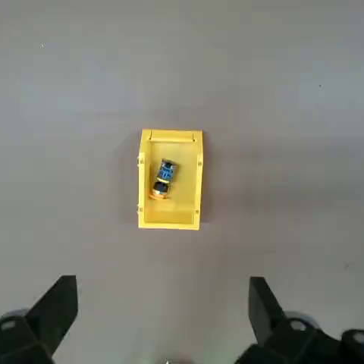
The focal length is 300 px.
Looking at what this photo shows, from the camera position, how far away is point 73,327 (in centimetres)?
67.1

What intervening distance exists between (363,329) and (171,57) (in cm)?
74.4

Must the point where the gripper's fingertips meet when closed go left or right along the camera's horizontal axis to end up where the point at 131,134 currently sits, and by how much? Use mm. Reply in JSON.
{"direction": "left", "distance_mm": 91}

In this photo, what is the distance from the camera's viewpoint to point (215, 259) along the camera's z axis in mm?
641

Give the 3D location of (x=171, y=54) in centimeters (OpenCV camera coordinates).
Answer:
(-1.9, -24.0, 55.3)

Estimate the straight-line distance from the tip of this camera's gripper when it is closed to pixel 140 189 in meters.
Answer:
0.391

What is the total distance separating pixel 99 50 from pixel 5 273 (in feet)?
1.686

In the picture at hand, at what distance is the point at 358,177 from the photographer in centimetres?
60.9

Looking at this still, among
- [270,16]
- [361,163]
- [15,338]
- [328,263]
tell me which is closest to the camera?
[15,338]

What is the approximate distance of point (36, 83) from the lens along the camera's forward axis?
1.838 feet

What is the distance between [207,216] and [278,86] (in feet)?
0.960

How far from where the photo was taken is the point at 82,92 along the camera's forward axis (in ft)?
1.853

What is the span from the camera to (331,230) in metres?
0.631

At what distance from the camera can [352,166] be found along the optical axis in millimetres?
603

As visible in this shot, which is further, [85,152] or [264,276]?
[264,276]

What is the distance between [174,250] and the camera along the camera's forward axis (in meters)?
0.635

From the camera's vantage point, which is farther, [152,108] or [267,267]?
[267,267]

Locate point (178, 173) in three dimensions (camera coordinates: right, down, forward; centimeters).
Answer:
(-0.7, -1.7, 59.6)

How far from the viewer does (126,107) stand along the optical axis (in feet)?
1.876

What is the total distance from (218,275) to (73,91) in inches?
19.15

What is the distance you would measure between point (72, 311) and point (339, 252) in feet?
2.131

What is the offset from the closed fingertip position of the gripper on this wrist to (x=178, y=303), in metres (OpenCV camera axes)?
(0.001, 0.224, 0.507)

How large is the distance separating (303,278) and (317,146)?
0.292 metres

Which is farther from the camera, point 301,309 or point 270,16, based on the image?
point 301,309

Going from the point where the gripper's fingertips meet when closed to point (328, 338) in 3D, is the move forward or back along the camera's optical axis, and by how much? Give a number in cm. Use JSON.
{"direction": "back", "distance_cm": 5.8}

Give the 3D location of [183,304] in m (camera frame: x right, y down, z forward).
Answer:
(0.004, 0.278, 0.663)

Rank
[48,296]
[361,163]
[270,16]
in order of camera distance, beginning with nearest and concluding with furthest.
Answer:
[48,296] → [270,16] → [361,163]
